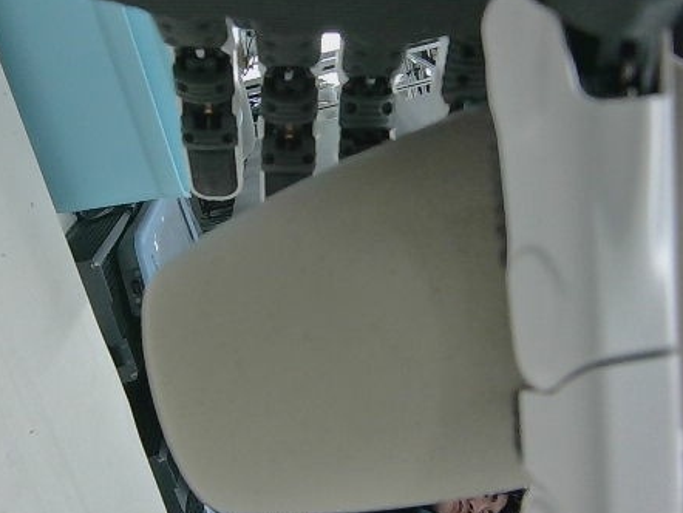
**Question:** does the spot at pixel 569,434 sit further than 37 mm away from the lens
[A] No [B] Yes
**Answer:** [B] Yes

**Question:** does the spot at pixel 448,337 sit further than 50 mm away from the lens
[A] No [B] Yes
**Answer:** [B] Yes

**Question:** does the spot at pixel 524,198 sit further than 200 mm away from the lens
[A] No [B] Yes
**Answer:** [A] No

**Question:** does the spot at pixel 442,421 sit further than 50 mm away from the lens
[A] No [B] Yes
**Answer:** [B] Yes

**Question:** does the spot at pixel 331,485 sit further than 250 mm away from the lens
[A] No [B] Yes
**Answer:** [A] No

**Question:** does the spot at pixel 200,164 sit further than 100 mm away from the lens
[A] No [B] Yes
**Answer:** [B] Yes

